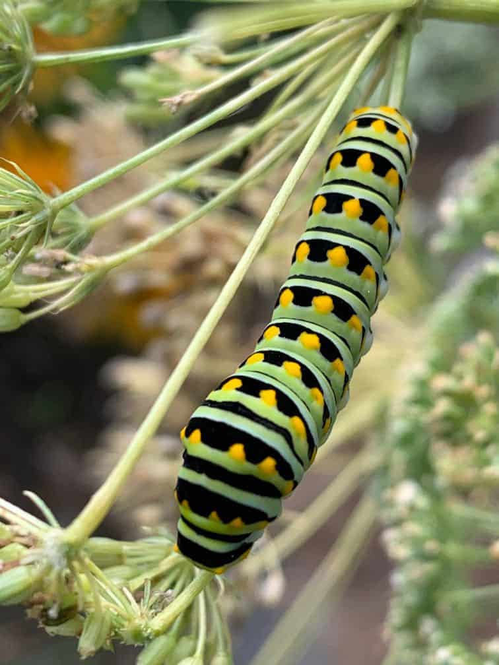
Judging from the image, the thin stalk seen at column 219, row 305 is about 51 mm long.
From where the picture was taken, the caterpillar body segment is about 103 mm away.
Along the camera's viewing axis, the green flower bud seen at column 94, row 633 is 96 mm out.
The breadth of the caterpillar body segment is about 8 mm.
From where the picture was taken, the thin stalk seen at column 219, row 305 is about 99 mm away.
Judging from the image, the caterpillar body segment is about 42 mm long.
